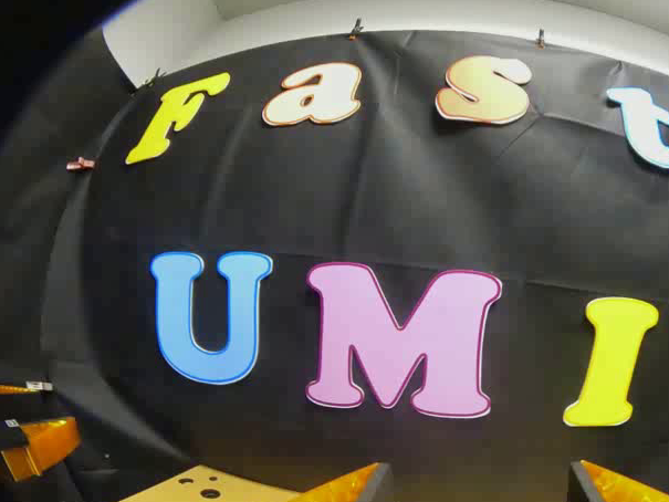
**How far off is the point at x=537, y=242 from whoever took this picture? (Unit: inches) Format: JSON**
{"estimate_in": 22.5}

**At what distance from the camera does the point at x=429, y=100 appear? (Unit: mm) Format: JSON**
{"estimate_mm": 719}

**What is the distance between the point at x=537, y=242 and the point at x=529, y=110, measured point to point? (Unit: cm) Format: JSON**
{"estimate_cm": 35.3}

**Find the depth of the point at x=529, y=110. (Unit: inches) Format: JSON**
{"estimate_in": 25.3}

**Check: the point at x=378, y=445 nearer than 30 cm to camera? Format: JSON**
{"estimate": false}

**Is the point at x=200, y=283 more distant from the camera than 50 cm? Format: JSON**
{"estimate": true}

